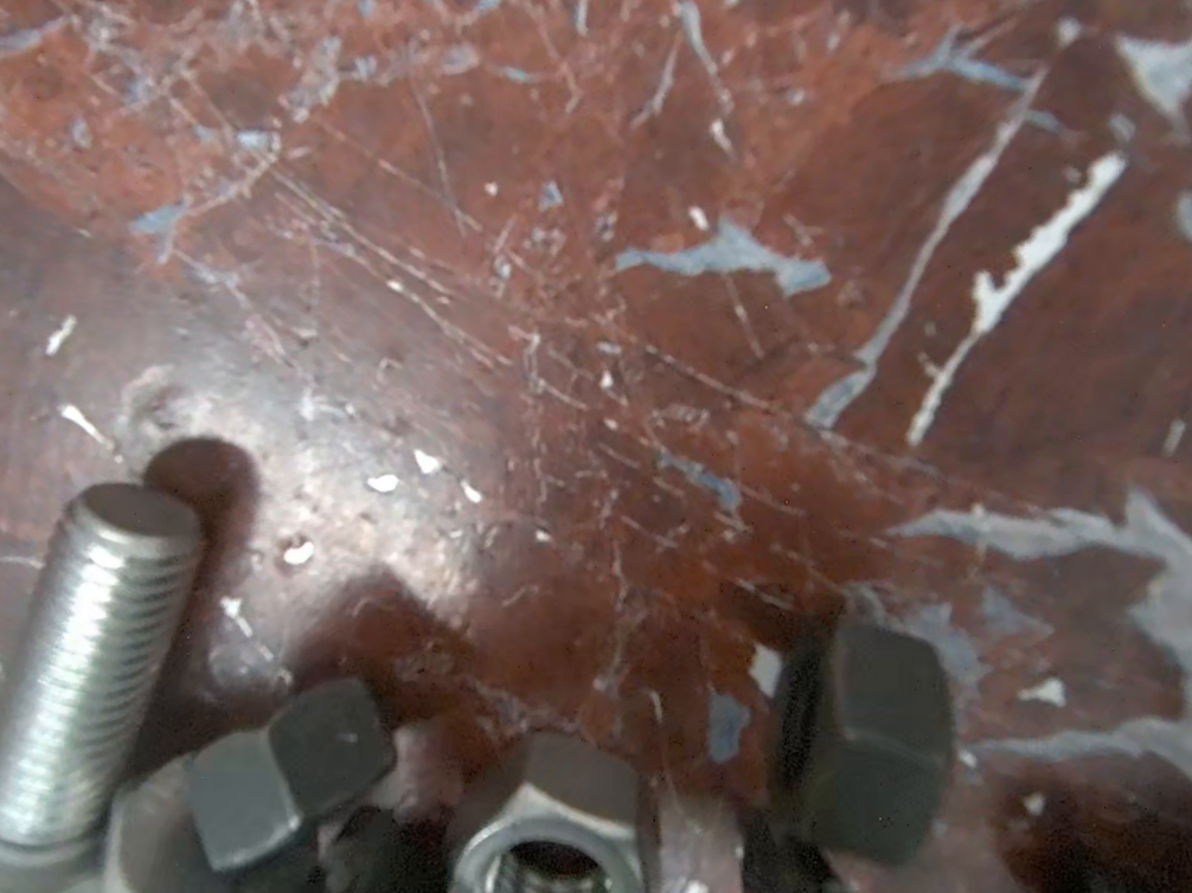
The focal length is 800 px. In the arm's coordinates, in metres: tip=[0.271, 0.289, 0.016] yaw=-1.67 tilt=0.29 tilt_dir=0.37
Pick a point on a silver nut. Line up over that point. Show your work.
Silver nut: at (538, 888)
Where the gripper would land: (569, 841)
Error right in the picture ~ -0.003 m
Error up in the picture ~ -0.008 m
Picture right, in the arm's axes = (cos(yaw), sin(yaw)) = (cos(-1.67), sin(-1.67)) = (-0.099, -0.995)
Picture up, in the arm's axes = (-sin(yaw), cos(yaw)) = (0.995, -0.099)
Move = error right * picture right + error up * picture up = -0.003 * (-0.099, -0.995) + (-0.008) * (0.995, -0.099) = (-0.008, 0.004) m
Goal = tip + move = (0.271, 0.289) + (-0.008, 0.004) = (0.263, 0.293) m
Length of the move = sqrt((-0.008)**2 + 0.004**2) = 0.009 m
Already lined up (within 0.02 m)? 0.009 < 0.02, so yes
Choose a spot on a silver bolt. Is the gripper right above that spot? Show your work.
Silver bolt: at (128, 543)
Where the gripper would land: (569, 841)
Error right in the picture ~ -0.047 m
Error up in the picture ~ 0.036 m
Picture right, in the arm's axes = (cos(yaw), sin(yaw)) = (cos(-1.67), sin(-1.67)) = (-0.099, -0.995)
Picture up, in the arm's axes = (-sin(yaw), cos(yaw)) = (0.995, -0.099)
Move = error right * picture right + error up * picture up = -0.047 * (-0.099, -0.995) + 0.036 * (0.995, -0.099) = (0.040, 0.043) m
Goal = tip + move = (0.271, 0.289) + (0.040, 0.043) = (0.311, 0.332) m
Length of the move = sqrt(0.040**2 + 0.043**2) = 0.059 m
Lined up (within 0.02 m)? 0.059 >= 0.02, so no
